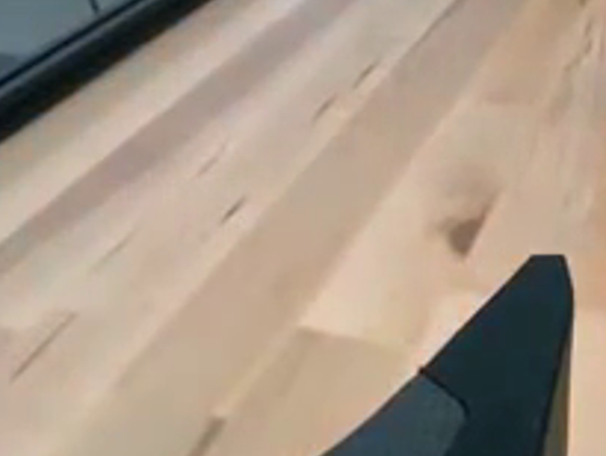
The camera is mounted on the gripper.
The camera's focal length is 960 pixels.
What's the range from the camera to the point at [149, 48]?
Close to 54.9 cm.
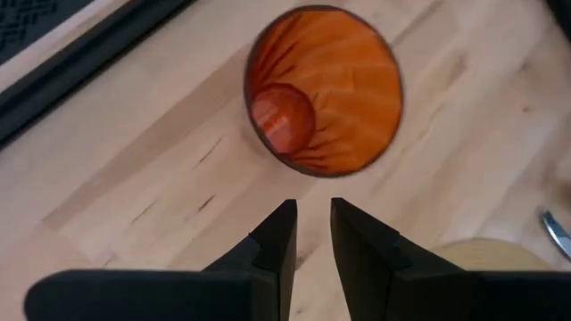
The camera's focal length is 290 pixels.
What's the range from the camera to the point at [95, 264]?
Close to 21.7 cm.
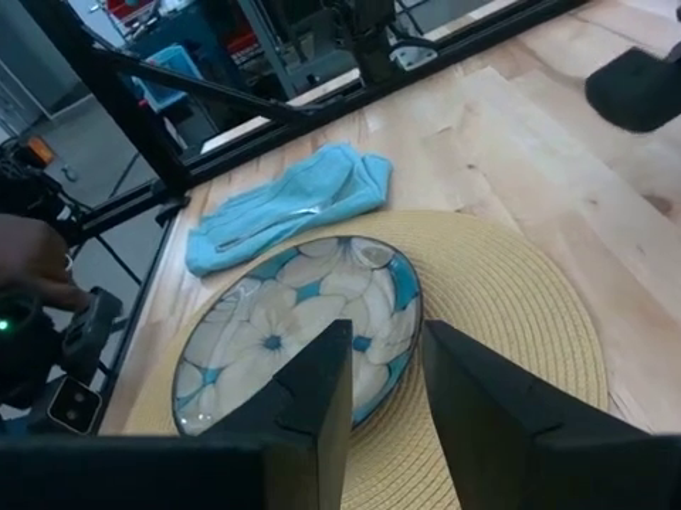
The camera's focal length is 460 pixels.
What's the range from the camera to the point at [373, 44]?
Close to 64.8 cm.
